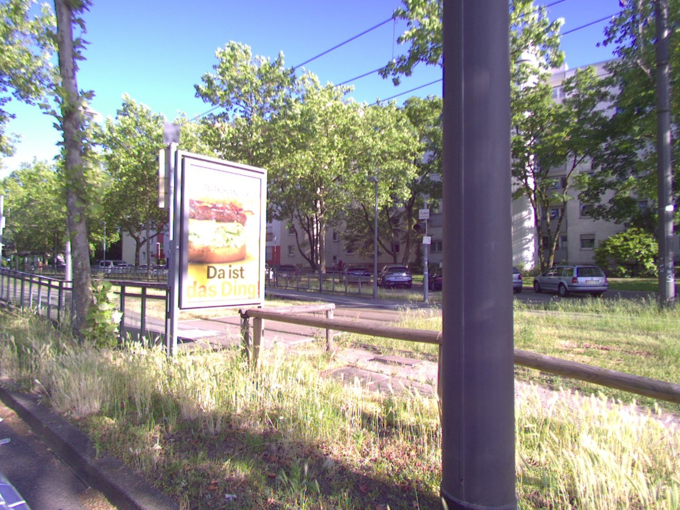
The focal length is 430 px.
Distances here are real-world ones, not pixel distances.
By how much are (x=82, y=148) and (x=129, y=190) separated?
36.3 m

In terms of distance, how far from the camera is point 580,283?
19371 mm

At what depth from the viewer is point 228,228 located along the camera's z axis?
18.8ft

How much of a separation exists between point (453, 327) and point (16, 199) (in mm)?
54710

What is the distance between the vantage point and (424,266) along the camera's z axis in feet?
142

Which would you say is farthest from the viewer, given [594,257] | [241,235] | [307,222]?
[307,222]

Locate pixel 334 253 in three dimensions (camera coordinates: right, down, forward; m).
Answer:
(-0.77, -0.14, 53.29)

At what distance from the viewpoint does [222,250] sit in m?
5.66

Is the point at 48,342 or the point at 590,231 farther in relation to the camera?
the point at 590,231

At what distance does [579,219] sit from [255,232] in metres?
40.2

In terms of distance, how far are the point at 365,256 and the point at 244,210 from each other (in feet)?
137

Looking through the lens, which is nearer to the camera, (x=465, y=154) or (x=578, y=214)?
(x=465, y=154)

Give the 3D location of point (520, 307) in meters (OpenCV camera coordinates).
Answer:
(5.59, 1.58, 13.57)

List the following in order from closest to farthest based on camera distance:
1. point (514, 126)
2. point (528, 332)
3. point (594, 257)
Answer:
1. point (514, 126)
2. point (528, 332)
3. point (594, 257)

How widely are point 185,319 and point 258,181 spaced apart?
5.62 m

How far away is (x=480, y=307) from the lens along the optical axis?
13598mm

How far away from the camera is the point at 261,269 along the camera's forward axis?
20.2 feet

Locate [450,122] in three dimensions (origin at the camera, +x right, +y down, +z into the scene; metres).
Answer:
(0.53, -0.62, 2.10)

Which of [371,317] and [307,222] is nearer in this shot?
[371,317]

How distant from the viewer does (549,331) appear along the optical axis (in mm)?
8715

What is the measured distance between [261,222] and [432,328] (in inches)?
178

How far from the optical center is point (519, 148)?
1.95m

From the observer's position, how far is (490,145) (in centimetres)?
197
